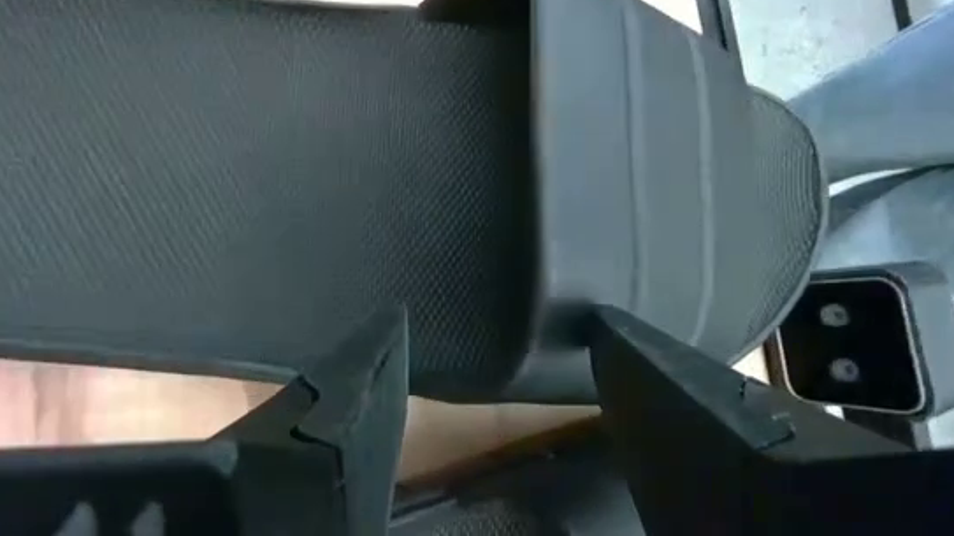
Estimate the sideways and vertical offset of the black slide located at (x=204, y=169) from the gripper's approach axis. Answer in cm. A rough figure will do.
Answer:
Left by 7cm; up by 2cm
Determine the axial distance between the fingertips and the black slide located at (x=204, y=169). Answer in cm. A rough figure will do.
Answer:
3cm
